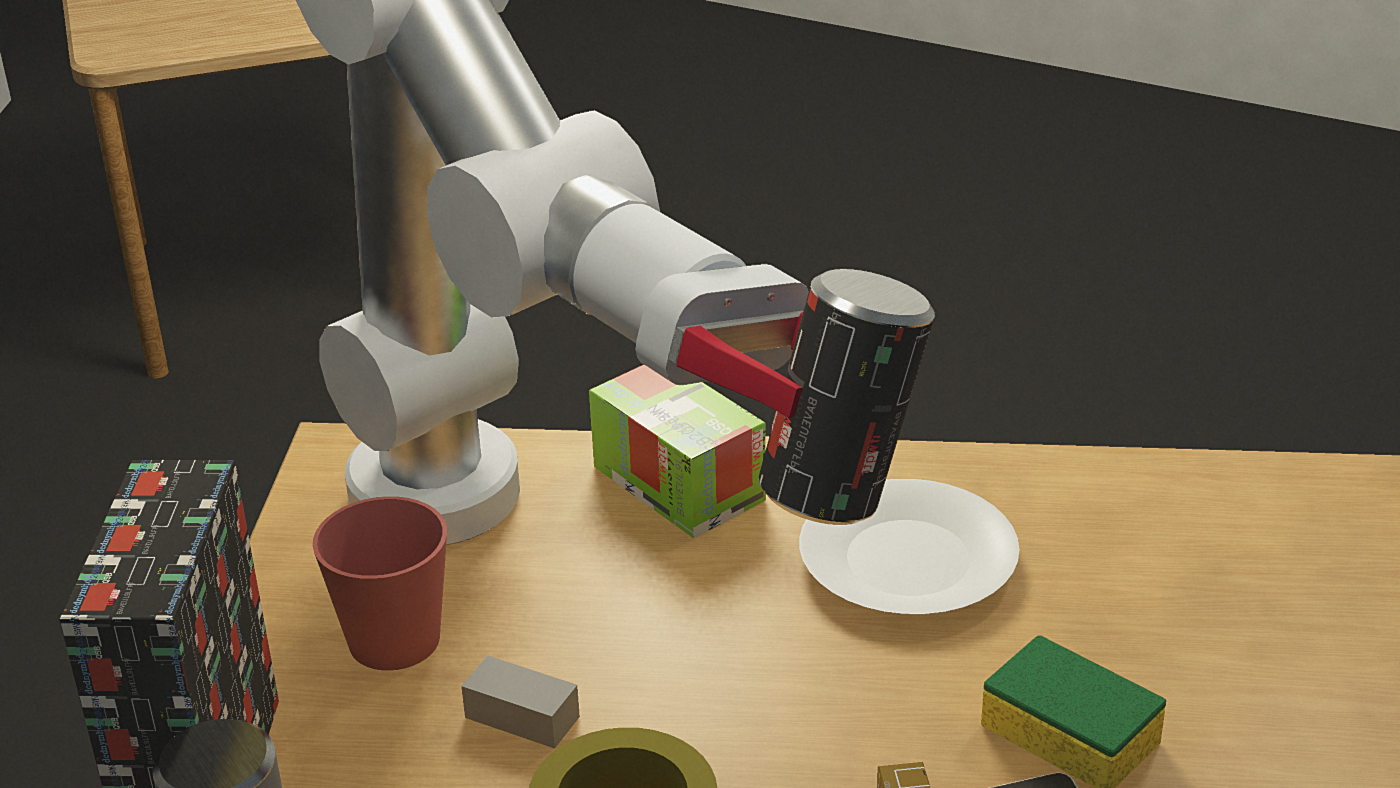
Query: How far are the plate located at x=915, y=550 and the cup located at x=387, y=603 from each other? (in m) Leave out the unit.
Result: 0.4
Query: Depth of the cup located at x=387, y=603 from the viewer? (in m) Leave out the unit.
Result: 1.3
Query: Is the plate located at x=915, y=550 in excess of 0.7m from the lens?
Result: yes
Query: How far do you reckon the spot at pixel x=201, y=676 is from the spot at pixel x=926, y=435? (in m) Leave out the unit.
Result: 1.6
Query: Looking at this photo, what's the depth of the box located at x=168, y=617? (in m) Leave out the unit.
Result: 1.1
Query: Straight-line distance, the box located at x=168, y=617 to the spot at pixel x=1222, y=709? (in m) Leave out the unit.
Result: 0.7
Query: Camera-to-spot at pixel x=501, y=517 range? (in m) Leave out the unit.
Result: 1.5
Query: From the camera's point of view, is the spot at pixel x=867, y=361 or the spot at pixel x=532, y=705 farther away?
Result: spot at pixel x=532, y=705
